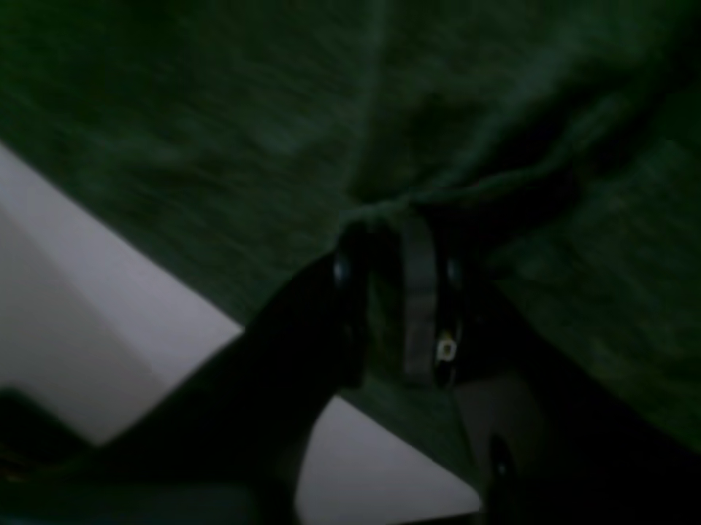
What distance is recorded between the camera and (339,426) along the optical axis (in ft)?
0.725

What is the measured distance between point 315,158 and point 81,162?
0.108 m

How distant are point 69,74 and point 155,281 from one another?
94 millimetres

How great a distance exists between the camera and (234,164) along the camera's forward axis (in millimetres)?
137

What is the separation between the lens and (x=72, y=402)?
35.9cm

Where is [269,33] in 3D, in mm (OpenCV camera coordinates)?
(-20, -58, 103)

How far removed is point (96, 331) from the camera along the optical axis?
0.263 meters

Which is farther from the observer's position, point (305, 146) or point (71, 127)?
point (71, 127)

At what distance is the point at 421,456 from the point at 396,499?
6.9 cm

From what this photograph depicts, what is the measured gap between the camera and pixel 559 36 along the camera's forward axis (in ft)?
0.268

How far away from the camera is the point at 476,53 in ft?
0.296

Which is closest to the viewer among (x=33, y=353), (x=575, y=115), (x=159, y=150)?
(x=575, y=115)

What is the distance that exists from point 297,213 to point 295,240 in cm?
1.2

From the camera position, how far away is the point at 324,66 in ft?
0.337

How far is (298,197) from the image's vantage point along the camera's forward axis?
5.26 inches

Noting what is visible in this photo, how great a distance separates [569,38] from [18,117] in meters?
0.197

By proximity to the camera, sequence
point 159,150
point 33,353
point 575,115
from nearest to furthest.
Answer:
point 575,115
point 159,150
point 33,353

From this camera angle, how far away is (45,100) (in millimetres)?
155

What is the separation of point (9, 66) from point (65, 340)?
0.196 m

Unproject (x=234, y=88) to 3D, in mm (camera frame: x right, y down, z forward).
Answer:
(-32, -50, 118)

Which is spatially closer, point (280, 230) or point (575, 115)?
point (575, 115)

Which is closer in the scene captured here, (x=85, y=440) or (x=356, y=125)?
(x=356, y=125)

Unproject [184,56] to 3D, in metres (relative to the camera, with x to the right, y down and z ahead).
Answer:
(-0.047, -0.059, 0.119)
